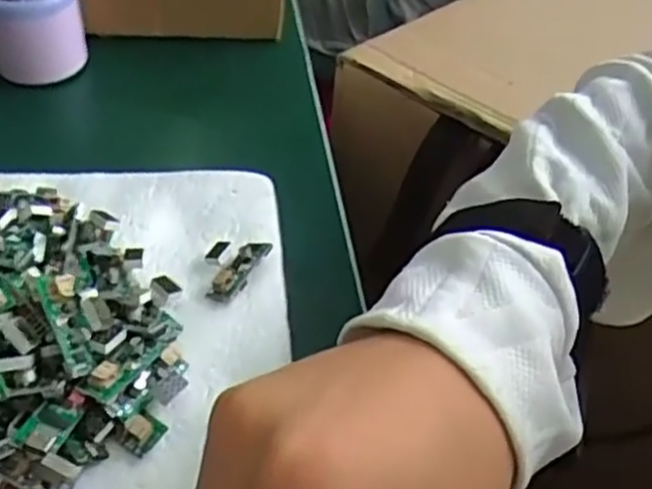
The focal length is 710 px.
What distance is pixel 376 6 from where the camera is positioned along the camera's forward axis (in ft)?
3.07

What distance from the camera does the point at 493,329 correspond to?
22.3cm

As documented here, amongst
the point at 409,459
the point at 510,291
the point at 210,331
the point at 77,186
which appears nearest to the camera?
the point at 409,459

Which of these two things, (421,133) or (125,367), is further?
(421,133)

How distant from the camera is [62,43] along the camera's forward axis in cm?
42.2

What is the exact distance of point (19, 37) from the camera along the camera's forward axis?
40.3cm

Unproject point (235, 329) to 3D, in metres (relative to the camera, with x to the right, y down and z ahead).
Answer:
(-0.039, 0.036, 0.310)

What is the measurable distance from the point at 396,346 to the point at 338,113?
0.33 meters

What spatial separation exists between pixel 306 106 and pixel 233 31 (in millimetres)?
84

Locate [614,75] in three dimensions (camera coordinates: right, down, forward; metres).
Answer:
(0.132, -0.077, 0.322)

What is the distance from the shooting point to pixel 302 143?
44.1 cm

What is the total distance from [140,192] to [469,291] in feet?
0.64

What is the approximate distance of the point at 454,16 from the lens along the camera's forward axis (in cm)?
57.1

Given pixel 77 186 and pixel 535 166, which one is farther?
pixel 77 186

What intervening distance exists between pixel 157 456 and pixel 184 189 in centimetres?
14.6

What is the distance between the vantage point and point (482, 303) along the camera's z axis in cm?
22.9

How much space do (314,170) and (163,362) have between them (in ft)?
0.57

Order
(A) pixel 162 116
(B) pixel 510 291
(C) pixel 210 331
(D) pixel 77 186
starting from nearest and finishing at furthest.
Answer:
(B) pixel 510 291, (C) pixel 210 331, (D) pixel 77 186, (A) pixel 162 116

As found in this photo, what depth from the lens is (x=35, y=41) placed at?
40.6 cm

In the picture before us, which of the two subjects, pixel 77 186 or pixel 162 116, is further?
pixel 162 116

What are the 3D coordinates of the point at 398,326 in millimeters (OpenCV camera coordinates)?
(23, 26, 227)

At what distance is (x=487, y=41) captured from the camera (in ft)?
2.08

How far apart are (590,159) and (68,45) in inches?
12.23
